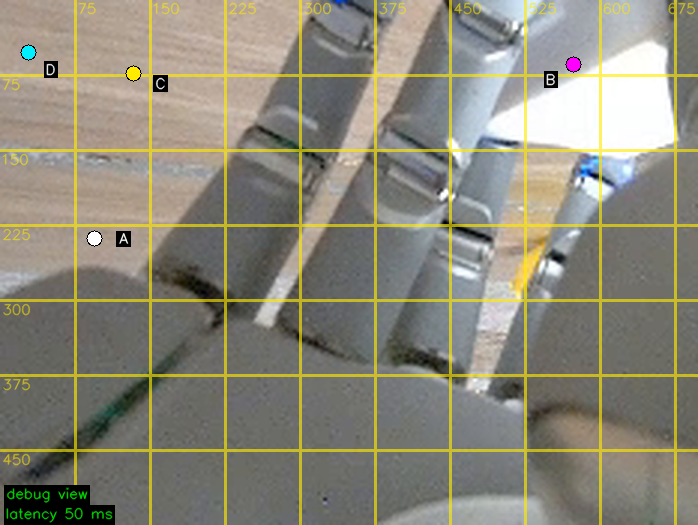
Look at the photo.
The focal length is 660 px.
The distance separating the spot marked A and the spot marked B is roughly 38.5 cm.
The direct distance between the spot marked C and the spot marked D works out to 2.8 cm.
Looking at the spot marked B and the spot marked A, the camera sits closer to the spot marked B.
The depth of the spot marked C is 22.5 cm.
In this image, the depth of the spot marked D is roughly 21.2 cm.
